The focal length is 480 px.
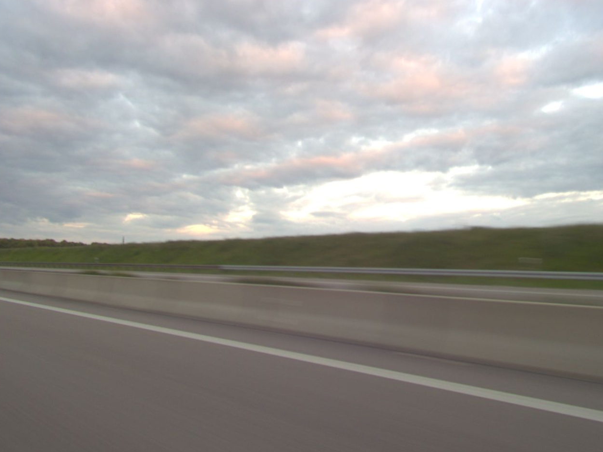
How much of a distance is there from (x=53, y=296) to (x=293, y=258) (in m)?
26.3

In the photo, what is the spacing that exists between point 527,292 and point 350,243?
1991 cm

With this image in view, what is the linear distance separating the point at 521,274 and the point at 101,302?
1878cm

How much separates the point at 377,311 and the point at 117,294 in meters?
9.01

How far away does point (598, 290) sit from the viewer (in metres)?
21.5

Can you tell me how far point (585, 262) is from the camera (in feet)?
82.4

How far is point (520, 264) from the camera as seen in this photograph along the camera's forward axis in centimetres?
2749

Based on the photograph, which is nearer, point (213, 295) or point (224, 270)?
point (213, 295)

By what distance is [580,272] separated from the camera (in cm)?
2473

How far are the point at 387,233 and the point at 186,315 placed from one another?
96.7 feet

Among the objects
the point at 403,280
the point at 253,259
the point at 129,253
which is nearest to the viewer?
the point at 403,280

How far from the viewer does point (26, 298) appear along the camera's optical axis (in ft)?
58.3

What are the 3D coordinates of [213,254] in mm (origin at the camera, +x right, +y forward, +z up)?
(-9315, 51778, -2961)

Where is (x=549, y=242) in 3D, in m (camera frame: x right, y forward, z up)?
(14.91, 27.86, -0.97)

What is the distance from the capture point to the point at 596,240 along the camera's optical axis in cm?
2616

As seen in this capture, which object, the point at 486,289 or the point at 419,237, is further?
the point at 419,237

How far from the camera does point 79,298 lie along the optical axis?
605 inches

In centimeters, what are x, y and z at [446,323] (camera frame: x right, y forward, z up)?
(202, 652, -133)

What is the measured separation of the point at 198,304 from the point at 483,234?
26944 millimetres

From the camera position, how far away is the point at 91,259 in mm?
71560

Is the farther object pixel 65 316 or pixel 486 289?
pixel 486 289

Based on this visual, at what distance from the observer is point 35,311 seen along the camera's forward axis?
1362cm

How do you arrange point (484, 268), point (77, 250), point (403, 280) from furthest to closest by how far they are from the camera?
point (77, 250) > point (403, 280) > point (484, 268)
